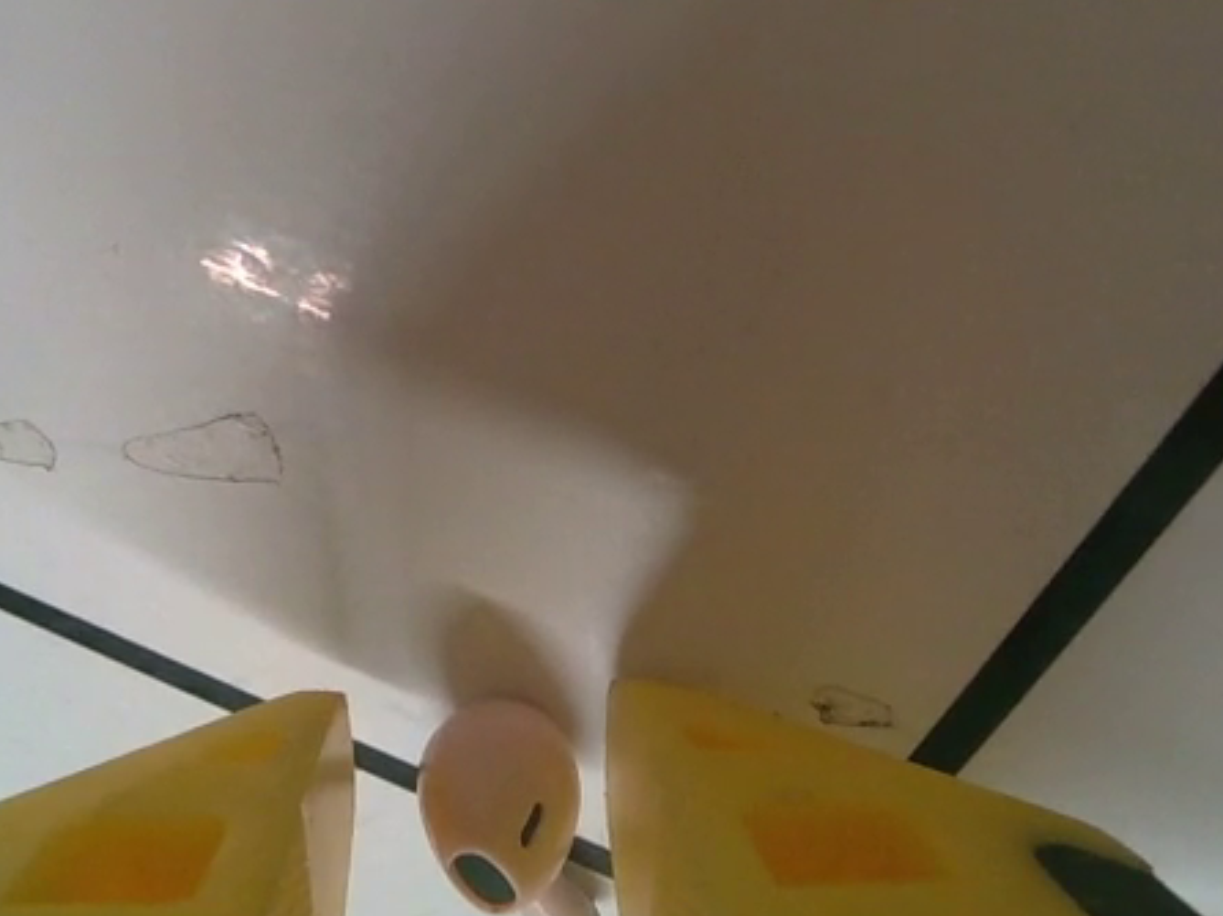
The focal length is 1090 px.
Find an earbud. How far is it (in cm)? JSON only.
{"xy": [497, 785], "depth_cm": 9.0}
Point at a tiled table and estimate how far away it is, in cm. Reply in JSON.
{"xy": [398, 86], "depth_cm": 7.3}
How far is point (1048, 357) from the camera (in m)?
0.07
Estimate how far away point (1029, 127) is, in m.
0.06
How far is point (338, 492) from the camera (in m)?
0.09
